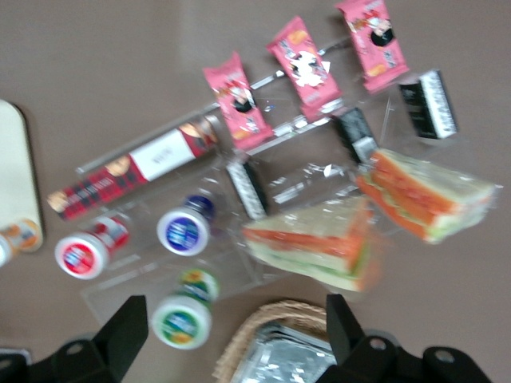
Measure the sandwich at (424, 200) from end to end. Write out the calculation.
True span ≈ 14.4 cm
Edge pixels: (356, 179), (481, 219)
Apparent span = √((481 − 356)² + (219 − 179)²) = 131 px
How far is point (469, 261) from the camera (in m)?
0.533
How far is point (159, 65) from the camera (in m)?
0.481
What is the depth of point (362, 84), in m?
0.470
